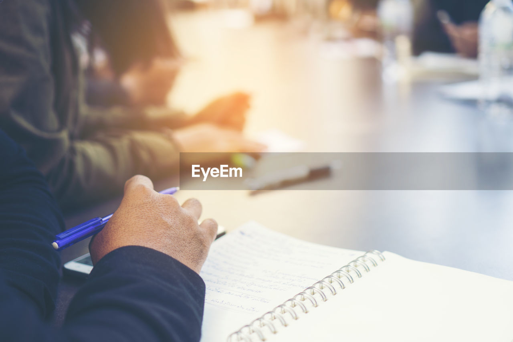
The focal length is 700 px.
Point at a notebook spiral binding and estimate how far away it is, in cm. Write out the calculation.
Location: (307, 296)
Edges: (228, 341), (380, 253)
Apparent size = √((380 - 228)² + (341 - 253)²) = 176 px
Actual size ≈ 12.1 cm
Distance from the camera = focal length × actual size / apparent size = 700 × 12.1 / 176 = 48.1 cm
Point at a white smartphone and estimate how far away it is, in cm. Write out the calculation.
Location: (86, 261)
Edges: (64, 270), (225, 230)
Apparent size = √((225 - 64)² + (270 - 230)²) = 166 px
Actual size ≈ 13.4 cm
Distance from the camera = focal length × actual size / apparent size = 700 × 13.4 / 166 = 56.5 cm
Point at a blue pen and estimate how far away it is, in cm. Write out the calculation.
Location: (87, 228)
Edges: (51, 245), (177, 187)
Apparent size = √((177 - 51)² + (245 - 187)²) = 139 px
Actual size ≈ 10.2 cm
Distance from the camera = focal length × actual size / apparent size = 700 × 10.2 / 139 = 51.4 cm
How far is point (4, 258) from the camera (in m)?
0.513
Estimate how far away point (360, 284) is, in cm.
50.0
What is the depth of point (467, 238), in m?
0.601
